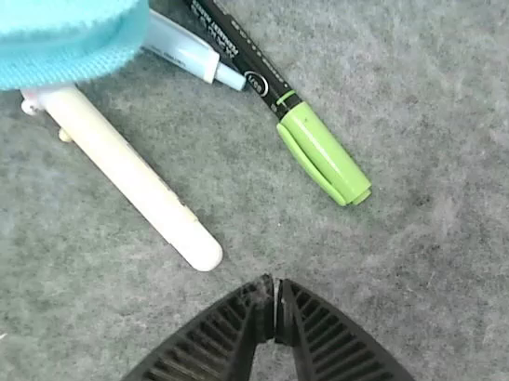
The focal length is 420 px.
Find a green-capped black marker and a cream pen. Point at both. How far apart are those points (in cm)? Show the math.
Green-capped black marker: pixel (320, 157), depth ≈ 14.6 cm
Cream pen: pixel (130, 177), depth ≈ 13.4 cm
Offset across the image ≈ 6.1 cm
Depth offset = 14.6 − 13.4 = 1.2 cm
Distance = √(offset across the image² + depth offset²) = √(6.1² + 1.2²) = 6.2 cm
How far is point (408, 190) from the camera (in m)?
0.162
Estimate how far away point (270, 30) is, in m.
0.164
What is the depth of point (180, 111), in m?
0.152
